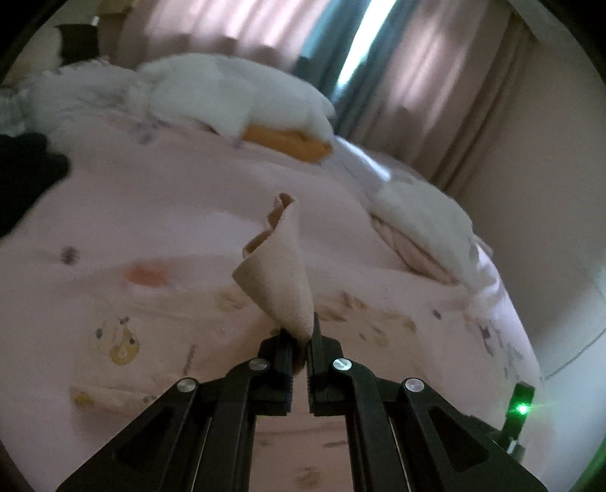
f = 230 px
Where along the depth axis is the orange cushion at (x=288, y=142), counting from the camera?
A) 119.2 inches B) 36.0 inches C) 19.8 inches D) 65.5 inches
C) 19.8 inches
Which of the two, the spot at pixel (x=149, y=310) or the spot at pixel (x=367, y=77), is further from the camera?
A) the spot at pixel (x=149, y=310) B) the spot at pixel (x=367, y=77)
B) the spot at pixel (x=367, y=77)
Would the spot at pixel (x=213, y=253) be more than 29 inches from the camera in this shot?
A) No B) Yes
A) No
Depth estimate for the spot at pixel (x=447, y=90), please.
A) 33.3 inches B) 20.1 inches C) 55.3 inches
A) 33.3 inches
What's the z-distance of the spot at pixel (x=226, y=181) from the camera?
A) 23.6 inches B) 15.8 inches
B) 15.8 inches
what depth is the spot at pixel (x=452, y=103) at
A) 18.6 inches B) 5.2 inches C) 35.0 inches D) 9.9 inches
C) 35.0 inches
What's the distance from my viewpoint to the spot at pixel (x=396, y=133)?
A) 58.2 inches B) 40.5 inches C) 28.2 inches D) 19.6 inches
B) 40.5 inches
